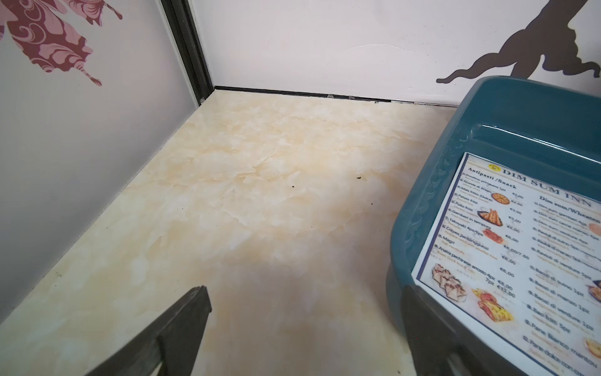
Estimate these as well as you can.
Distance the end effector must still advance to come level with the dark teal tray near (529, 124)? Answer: 22.5 cm
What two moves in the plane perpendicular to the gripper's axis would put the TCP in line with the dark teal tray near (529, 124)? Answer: Right by 30.9 cm, up by 2.3 cm
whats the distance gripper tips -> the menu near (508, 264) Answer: 20.0 cm
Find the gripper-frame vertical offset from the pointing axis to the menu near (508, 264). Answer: Down by 5.5 cm
